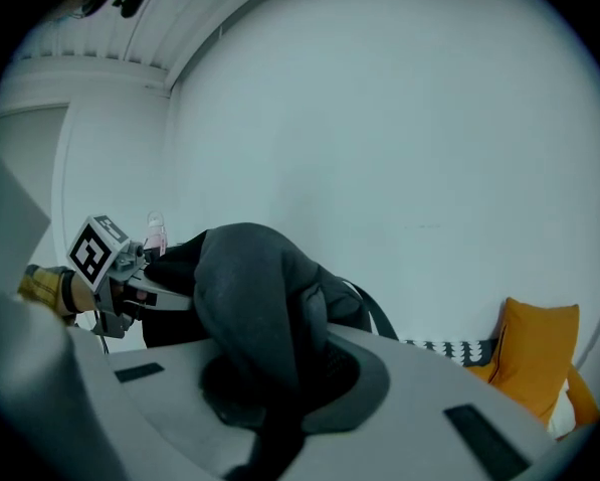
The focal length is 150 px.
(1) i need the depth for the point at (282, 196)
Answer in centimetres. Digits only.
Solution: 52.6
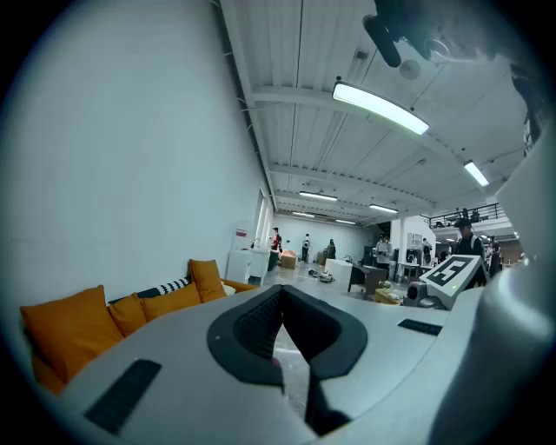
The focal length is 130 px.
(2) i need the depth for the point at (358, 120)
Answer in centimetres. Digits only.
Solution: 141.6
